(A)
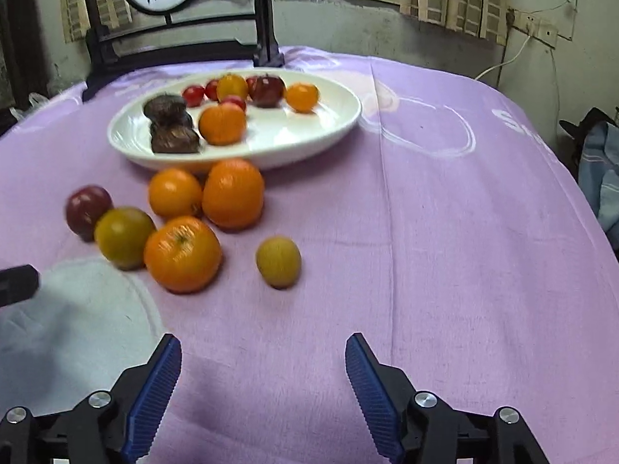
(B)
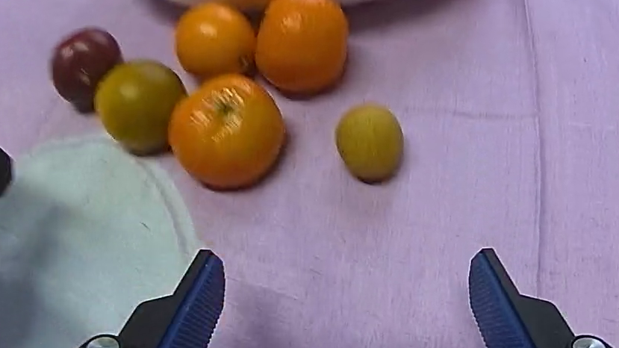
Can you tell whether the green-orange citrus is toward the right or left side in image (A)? left
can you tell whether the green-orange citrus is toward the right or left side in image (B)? left
